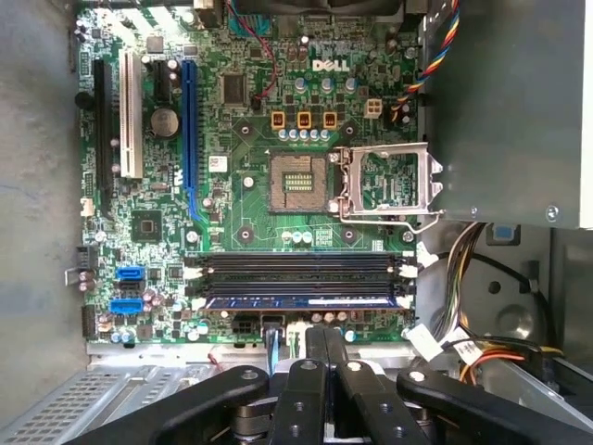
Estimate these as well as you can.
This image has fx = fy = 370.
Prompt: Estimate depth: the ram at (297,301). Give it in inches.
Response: 9.9 in

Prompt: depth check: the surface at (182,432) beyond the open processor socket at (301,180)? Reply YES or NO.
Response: NO

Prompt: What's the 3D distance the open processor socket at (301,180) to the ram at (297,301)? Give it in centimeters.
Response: 8.6 cm

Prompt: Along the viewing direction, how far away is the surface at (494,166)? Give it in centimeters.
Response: 18.0 cm

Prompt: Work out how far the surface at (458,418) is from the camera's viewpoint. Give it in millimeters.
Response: 95 mm

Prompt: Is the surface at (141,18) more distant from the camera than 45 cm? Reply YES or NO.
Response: NO

